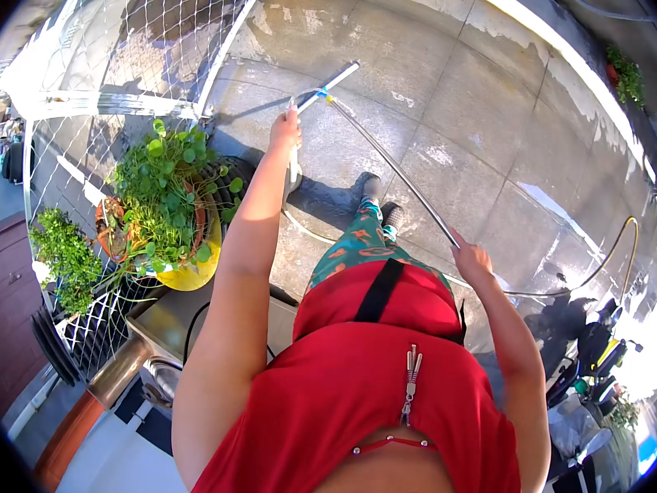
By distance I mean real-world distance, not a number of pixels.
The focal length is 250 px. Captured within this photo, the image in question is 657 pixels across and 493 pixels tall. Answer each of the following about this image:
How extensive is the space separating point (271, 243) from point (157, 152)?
548 mm

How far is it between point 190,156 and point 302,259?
87.3 centimetres

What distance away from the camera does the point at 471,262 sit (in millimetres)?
465

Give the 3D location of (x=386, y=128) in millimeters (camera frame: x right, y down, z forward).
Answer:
(293, -595, 1150)

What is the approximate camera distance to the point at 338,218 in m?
1.370

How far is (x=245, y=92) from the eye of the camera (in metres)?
1.177

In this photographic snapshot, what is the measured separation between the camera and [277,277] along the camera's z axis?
1.520 m

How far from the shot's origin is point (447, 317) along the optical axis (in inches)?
13.03

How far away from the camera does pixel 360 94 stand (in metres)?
1.106

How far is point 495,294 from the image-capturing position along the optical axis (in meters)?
0.398

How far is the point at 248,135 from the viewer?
4.135ft

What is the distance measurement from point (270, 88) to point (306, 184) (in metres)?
0.587

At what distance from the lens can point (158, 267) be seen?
2.265 ft

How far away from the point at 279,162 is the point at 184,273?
80.1 cm

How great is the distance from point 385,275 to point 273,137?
322 mm

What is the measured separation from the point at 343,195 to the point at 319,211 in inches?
5.99

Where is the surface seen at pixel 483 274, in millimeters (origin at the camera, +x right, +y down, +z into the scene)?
(307, 60, 434)

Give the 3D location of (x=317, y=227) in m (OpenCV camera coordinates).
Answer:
(-0.061, -0.102, 1.373)
